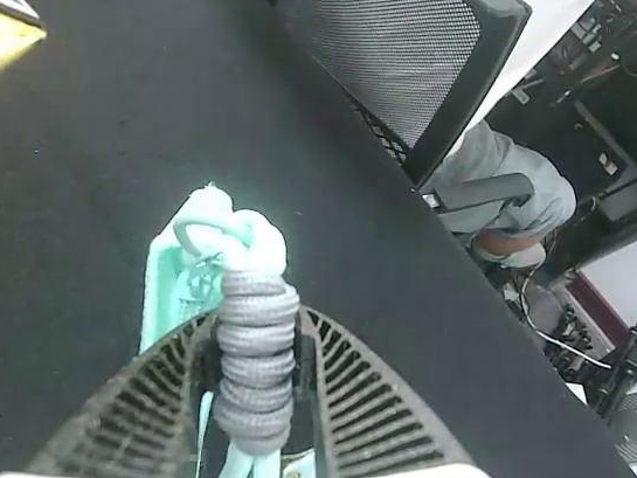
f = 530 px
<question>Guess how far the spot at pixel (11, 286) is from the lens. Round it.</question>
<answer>32 cm</answer>
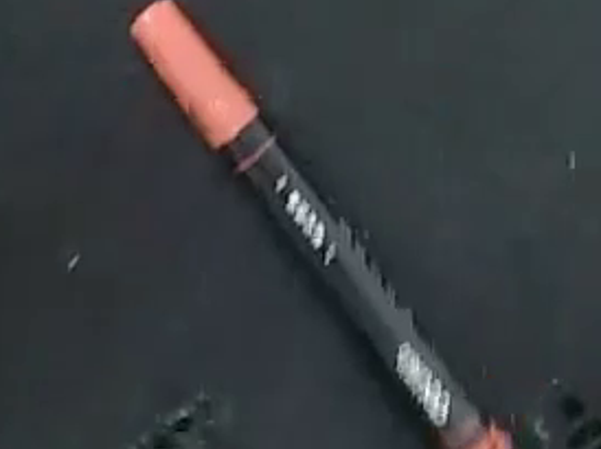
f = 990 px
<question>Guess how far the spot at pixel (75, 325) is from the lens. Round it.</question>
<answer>18 cm</answer>
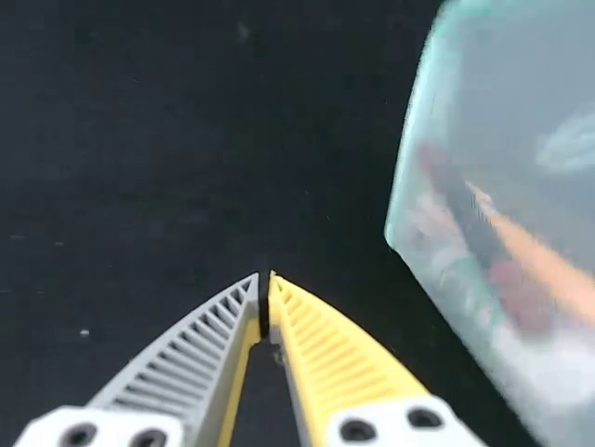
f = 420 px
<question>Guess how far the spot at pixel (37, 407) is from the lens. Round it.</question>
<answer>23 cm</answer>
